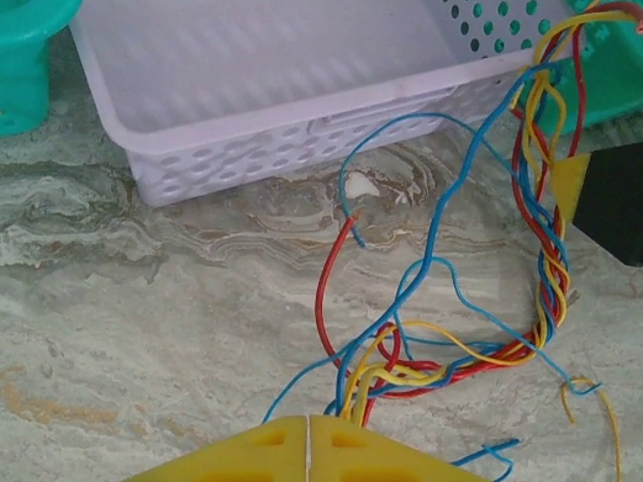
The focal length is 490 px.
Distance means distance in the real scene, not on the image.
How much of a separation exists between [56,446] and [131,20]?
0.247 meters

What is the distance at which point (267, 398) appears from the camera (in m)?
0.239

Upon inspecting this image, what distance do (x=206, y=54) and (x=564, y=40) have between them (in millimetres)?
200

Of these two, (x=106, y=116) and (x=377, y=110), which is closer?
(x=106, y=116)

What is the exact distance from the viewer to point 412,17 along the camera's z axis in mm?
356

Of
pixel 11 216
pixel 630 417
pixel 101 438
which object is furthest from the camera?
pixel 630 417

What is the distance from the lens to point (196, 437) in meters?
0.225

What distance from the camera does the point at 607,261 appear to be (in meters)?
0.324

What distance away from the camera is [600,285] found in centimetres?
31.5

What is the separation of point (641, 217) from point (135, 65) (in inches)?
10.94

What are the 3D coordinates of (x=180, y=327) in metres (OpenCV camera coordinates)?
(-0.072, 0.044, 0.242)

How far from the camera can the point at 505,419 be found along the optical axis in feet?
0.874

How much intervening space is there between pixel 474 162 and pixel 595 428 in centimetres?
17.6

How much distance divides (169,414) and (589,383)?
23.9 centimetres

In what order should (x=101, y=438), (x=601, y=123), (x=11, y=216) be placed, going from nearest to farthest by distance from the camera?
(x=101, y=438) < (x=11, y=216) < (x=601, y=123)

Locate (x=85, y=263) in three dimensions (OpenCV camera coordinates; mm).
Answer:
(-121, 11, 241)

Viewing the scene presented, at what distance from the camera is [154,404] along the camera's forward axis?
22.5cm

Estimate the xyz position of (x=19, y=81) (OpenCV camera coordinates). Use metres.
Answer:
(-0.132, -0.069, 0.206)

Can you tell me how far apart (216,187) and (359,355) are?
11.9 centimetres

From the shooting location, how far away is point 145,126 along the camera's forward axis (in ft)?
0.901

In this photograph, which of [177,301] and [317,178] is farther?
[317,178]

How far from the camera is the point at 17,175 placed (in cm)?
24.9
